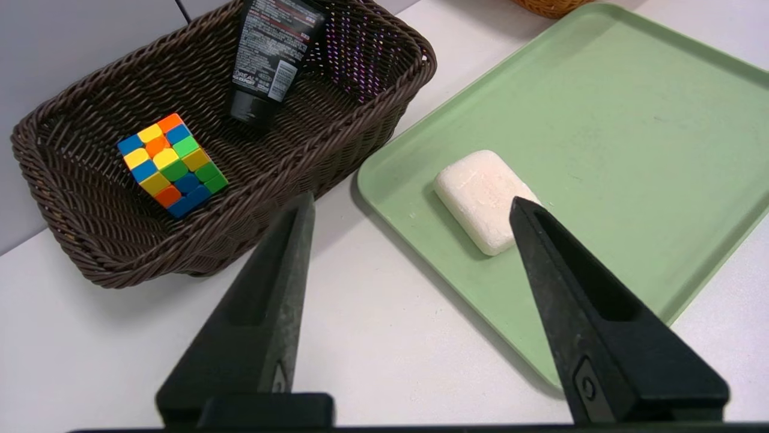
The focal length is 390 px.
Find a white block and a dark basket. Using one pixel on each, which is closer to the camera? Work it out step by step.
White block: at (479, 185), depth: about 32.1 cm
Dark basket: at (127, 244), depth: about 28.6 cm
Comparison: 28.6 < 32.1
Answer: dark basket
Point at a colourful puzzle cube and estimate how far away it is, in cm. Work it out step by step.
Position in the image: (172, 167)
Opposite edges: (143, 129), (199, 204)
Span in the image = sqrt((199 - 143)^2 + (204 - 129)^2) = 94 px
Actual span: about 7.7 cm
Distance from the camera = focal length * actual span / span in the image = 390 * 7.7 / 94 = 31.9 cm
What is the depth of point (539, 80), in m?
0.409
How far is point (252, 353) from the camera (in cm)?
7.5
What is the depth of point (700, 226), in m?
0.314
